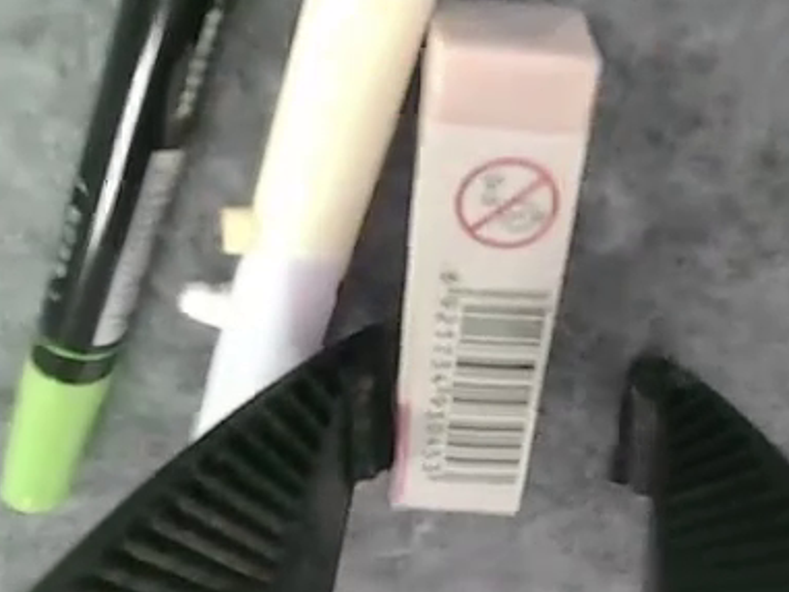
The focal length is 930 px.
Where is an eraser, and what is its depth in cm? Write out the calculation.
Pixel: (491, 253)
Edge pixels: (409, 251), (566, 265)
Apparent size = sqrt((566 - 409)^2 + (265 - 251)^2) = 158 px
Actual size: about 1.6 cm
Depth = focal length * actual size / apparent size = 930 * 1.6 / 158 = 9.4 cm
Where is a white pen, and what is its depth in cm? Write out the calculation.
Pixel: (353, 30)
Edge pixels: (289, 58), (407, 89)
Apparent size = sqrt((407 - 289)^2 + (89 - 58)^2) = 122 px
Actual size: about 1.2 cm
Depth = focal length * actual size / apparent size = 930 * 1.2 / 122 = 9.1 cm
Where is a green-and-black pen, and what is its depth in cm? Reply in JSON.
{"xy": [156, 131], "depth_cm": 9.8}
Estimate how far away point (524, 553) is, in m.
0.14
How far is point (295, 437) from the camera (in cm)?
10.1
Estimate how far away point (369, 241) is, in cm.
11.4
